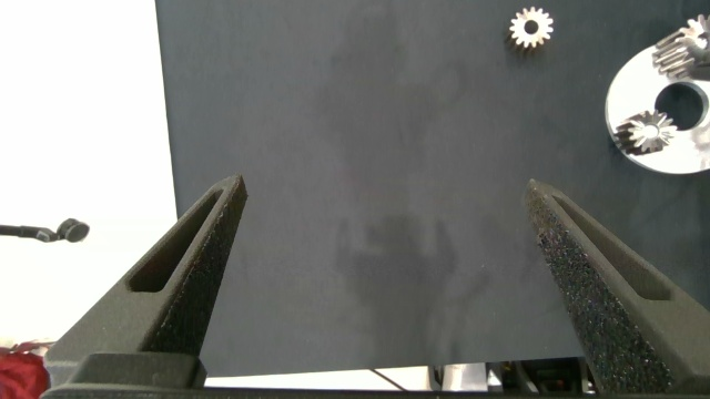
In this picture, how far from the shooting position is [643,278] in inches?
3.32

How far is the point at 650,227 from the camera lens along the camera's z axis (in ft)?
1.249

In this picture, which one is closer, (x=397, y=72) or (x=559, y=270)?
(x=559, y=270)

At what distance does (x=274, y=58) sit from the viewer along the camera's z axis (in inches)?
16.95

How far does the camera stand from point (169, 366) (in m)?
0.062

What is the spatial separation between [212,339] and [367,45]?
1.308 ft

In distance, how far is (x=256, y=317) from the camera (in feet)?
1.416

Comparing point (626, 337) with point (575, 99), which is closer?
point (626, 337)

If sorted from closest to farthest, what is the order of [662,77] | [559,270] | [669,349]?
[669,349] → [559,270] → [662,77]

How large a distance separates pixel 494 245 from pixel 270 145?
0.928 feet

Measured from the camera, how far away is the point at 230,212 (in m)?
0.109

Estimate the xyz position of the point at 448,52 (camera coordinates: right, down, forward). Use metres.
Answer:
(0.107, -0.167, 0.407)

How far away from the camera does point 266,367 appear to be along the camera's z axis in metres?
0.429

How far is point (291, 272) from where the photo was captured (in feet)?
1.401

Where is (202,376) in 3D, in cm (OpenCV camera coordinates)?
(-2.9, 3.3, 6.7)

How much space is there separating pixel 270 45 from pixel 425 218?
0.907 ft

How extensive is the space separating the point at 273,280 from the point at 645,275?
1.282 ft

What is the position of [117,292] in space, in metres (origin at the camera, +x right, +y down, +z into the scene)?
(-0.050, 0.019, 0.075)

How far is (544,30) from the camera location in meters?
0.369

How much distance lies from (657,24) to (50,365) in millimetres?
538

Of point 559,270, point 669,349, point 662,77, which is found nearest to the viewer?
point 669,349

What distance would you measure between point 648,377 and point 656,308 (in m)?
0.014

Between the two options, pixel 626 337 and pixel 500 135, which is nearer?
pixel 626 337
